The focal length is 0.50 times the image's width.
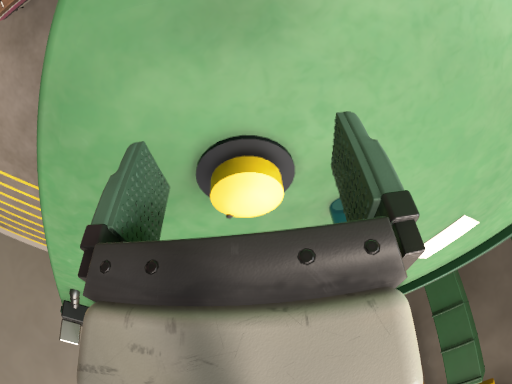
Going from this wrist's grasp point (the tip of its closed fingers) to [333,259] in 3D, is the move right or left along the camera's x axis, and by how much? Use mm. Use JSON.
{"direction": "right", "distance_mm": 27}

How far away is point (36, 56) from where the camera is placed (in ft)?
2.599

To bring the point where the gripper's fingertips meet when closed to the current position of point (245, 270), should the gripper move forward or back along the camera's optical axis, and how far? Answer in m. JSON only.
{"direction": "back", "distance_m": 0.067}

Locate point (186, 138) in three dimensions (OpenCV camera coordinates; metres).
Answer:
(-0.088, -0.068, 0.309)

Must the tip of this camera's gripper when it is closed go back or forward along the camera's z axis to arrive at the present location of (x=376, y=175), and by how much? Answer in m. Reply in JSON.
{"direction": "back", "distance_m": 0.047}

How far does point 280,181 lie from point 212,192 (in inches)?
3.53

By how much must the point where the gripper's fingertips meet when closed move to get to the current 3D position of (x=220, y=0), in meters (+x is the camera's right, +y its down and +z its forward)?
(-0.025, -0.153, 0.053)

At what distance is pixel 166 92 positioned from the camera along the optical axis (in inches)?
10.01

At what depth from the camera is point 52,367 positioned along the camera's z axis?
66.39 inches

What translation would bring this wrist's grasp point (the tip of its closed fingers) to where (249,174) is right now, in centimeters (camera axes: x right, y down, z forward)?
(-0.1, -0.1, 17.5)

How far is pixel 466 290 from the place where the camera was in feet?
12.384

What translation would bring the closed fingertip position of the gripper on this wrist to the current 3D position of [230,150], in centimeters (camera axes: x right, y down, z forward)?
(-2.5, -3.3, 19.2)

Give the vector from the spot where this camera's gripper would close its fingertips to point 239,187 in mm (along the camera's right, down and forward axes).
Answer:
(-13, 15, 181)

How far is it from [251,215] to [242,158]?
0.281 feet

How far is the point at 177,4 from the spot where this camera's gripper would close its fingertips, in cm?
17.2

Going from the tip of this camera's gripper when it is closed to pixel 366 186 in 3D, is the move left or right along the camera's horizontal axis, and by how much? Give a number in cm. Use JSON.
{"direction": "right", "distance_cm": 4.6}

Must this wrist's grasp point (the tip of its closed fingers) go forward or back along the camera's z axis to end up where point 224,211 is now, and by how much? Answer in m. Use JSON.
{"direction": "forward", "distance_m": 0.223}

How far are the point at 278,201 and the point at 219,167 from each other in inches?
3.66

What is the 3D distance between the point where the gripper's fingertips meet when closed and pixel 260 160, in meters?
0.193

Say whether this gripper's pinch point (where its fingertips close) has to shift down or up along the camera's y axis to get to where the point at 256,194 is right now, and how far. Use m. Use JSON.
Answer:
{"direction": "down", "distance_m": 0.023}
